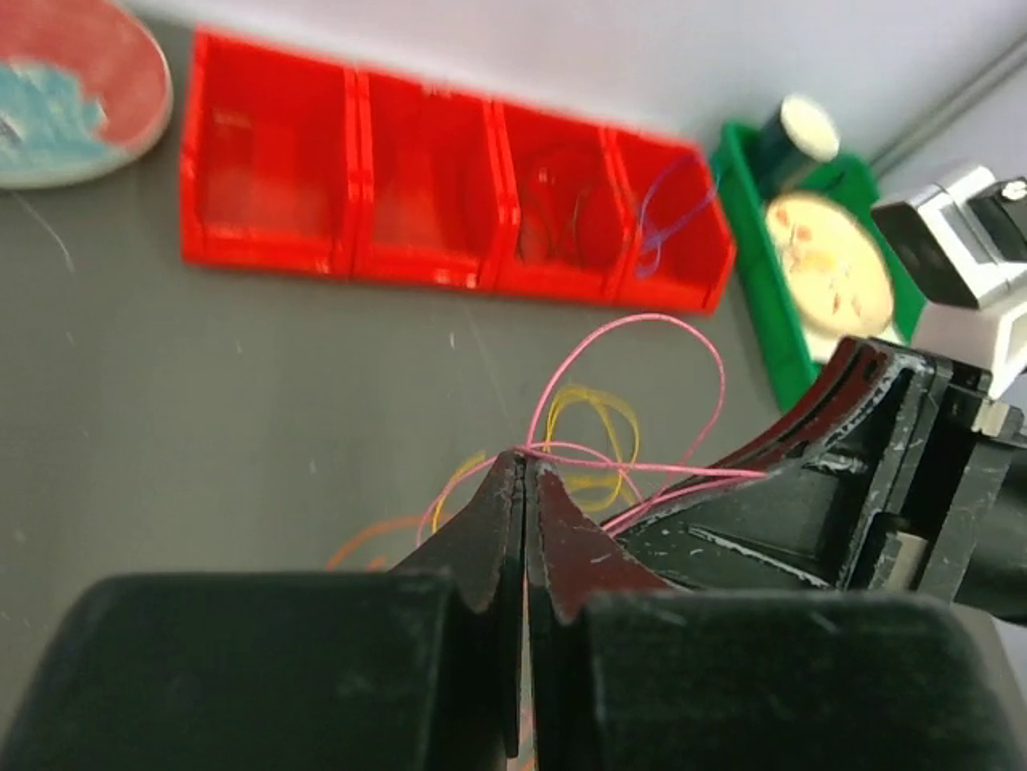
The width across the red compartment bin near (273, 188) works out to 0.120 m.
